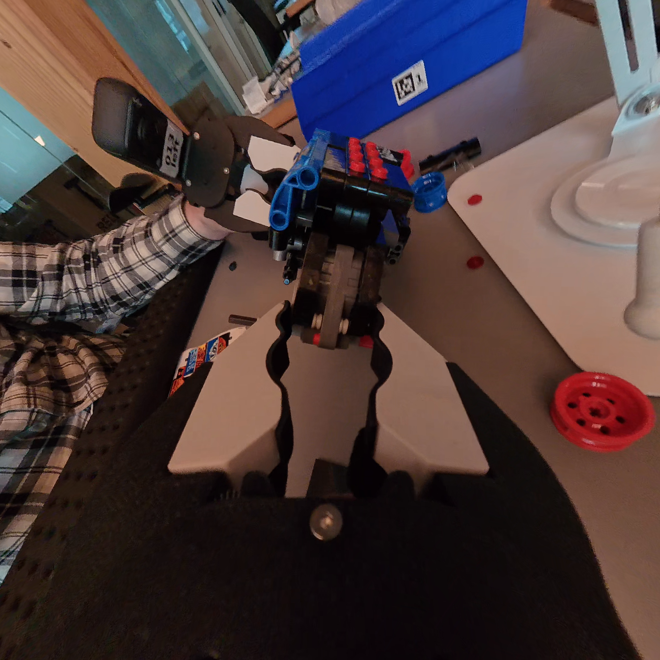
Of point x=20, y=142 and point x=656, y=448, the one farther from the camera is point x=20, y=142.
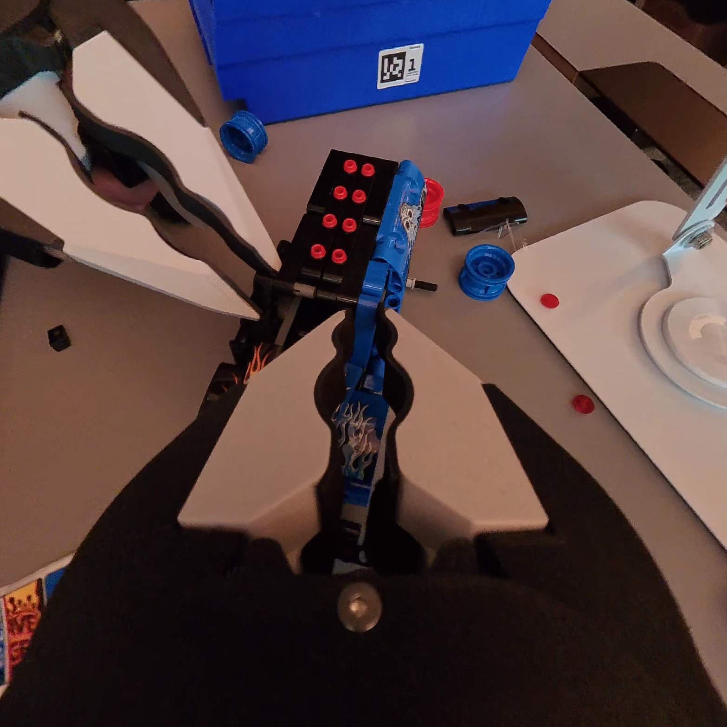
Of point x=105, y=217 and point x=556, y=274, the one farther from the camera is point x=556, y=274.
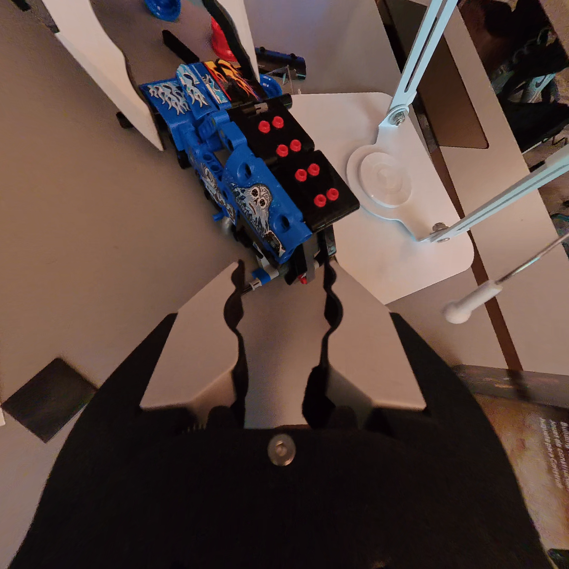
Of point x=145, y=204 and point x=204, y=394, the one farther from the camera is point x=145, y=204.
